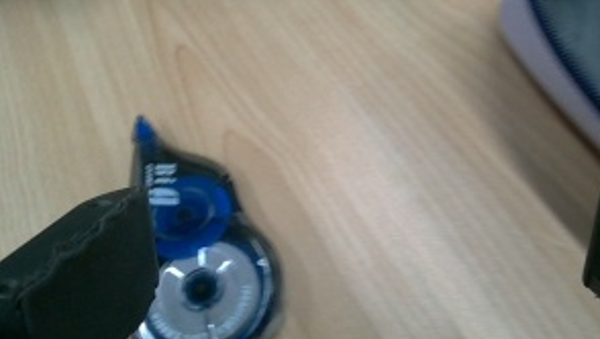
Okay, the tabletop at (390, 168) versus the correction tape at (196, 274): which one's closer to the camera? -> the correction tape
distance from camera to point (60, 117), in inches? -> 7.8 in
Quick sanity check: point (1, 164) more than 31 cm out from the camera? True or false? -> false
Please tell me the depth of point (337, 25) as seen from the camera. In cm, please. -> 21.5 cm
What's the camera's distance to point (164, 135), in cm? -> 18.8 cm
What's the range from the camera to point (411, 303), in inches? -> 5.6 in
